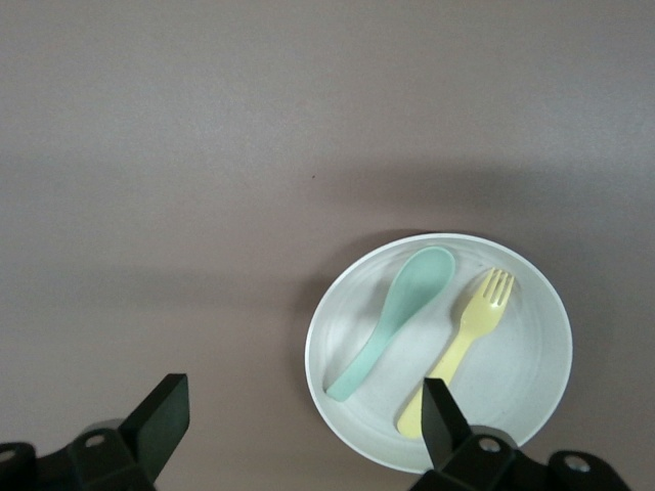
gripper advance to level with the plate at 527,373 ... 15 centimeters
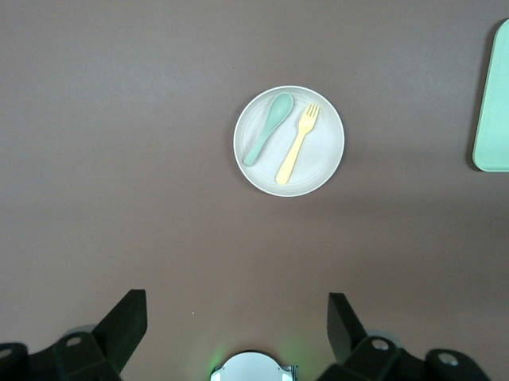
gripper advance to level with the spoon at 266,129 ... 41 centimeters
